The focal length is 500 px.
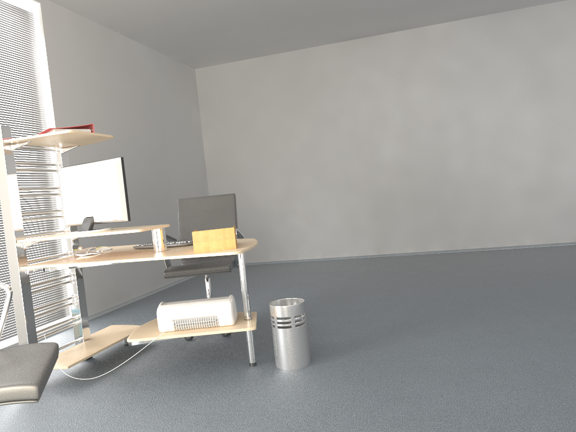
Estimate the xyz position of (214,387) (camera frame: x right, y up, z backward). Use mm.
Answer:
(-396, -925, -2693)

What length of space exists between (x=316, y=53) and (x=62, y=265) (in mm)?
5118

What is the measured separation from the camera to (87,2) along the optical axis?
4723mm

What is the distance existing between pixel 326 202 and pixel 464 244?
6.33 ft

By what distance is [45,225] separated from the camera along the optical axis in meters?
4.40

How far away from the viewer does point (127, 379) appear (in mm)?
2950

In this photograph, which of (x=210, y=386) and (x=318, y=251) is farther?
(x=318, y=251)

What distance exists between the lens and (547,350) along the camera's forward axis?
8.95 ft

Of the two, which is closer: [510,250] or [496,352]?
[496,352]

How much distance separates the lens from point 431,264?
5.88m

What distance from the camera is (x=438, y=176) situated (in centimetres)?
662

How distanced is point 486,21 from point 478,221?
2.54m

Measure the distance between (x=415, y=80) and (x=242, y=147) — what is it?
2600 millimetres

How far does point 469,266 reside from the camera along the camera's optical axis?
5.48 m

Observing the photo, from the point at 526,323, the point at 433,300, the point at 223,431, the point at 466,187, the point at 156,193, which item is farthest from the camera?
the point at 466,187

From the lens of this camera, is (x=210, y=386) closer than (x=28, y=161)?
Yes

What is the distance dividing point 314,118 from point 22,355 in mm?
5783

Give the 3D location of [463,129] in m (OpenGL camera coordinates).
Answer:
(2.29, 1.13, -6.49)

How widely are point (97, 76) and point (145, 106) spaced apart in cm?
89

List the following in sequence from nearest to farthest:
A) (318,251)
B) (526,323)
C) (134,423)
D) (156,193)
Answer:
(134,423) < (526,323) < (156,193) < (318,251)

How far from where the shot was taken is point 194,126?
7266 mm

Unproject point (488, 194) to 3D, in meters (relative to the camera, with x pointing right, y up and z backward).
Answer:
(2.60, 0.28, -6.46)

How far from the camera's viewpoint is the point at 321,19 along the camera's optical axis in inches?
231
